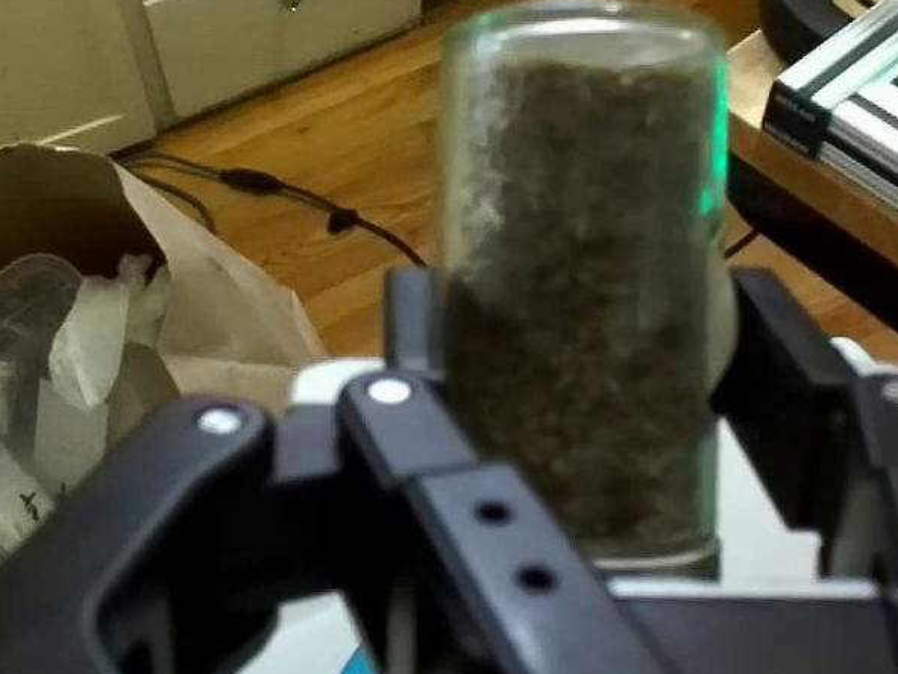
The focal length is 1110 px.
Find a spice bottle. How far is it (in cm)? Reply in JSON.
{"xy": [586, 286], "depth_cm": 15.2}
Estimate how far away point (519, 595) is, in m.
0.087
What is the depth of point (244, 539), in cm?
11.5
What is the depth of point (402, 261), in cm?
165.6
